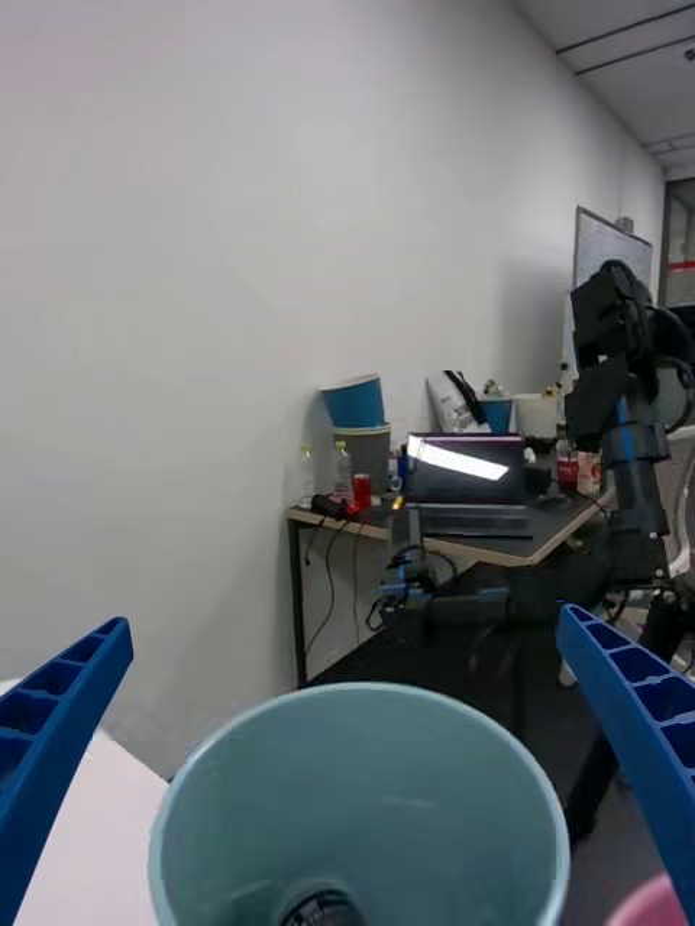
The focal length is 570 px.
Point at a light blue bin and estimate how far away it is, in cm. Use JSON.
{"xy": [359, 810], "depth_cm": 31.3}
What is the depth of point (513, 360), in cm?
309.4
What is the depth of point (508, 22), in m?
2.684
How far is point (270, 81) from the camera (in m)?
1.603
